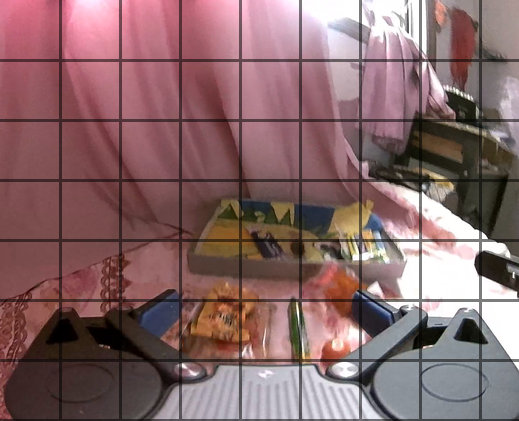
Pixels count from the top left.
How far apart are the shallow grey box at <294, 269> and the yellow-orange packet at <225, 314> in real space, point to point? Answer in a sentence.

A straight line from the shallow grey box at <294, 269> to the yellow-orange packet at <225, 314> would be 13.9 cm long.

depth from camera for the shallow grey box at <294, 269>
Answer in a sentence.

In this image, the depth of the shallow grey box at <294, 269> is roughly 39.5 cm.

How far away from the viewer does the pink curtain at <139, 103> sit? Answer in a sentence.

The estimated depth of the pink curtain at <139, 103> from the camera is 43.6 cm.

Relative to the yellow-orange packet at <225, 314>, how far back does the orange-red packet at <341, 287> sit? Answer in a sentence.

Measured from the camera, the orange-red packet at <341, 287> sits behind the yellow-orange packet at <225, 314> by 5.6 cm.

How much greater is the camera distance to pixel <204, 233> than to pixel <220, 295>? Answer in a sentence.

Compared with pixel <220, 295>, pixel <204, 233> is farther from the lens by 17.7 cm.

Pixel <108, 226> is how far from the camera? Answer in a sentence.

Along the camera's viewing axis, pixel <108, 226> is 47.6 cm out.

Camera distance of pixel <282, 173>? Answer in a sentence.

The distance between the lens and pixel <282, 173> is 62.1 cm.

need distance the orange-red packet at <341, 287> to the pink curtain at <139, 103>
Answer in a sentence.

The orange-red packet at <341, 287> and the pink curtain at <139, 103> sit about 46.6 cm from each other.

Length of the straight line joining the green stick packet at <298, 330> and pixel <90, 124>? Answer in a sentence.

The vector from the green stick packet at <298, 330> to pixel <90, 124> has a length of 48.8 cm.

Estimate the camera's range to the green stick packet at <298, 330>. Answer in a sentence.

In camera coordinates, the green stick packet at <298, 330> has a depth of 30.2 cm.

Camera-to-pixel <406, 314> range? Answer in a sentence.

Judging by eye, pixel <406, 314> is 8.8 cm from the camera.

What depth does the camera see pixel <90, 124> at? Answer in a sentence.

The estimated depth of pixel <90, 124> from the camera is 40.7 cm.

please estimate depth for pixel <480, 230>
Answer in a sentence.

Relative to the camera, pixel <480, 230> sits at a depth of 146.1 cm.

